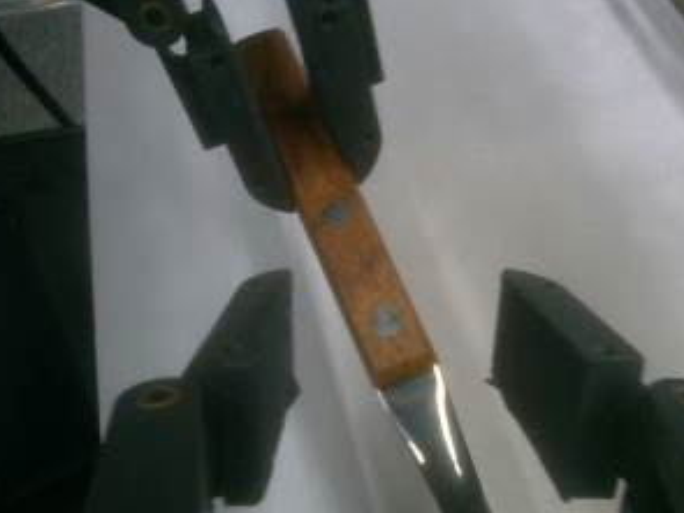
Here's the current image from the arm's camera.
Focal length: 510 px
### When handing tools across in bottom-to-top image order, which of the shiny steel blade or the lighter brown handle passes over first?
The shiny steel blade

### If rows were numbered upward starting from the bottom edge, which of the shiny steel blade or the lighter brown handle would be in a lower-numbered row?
The shiny steel blade

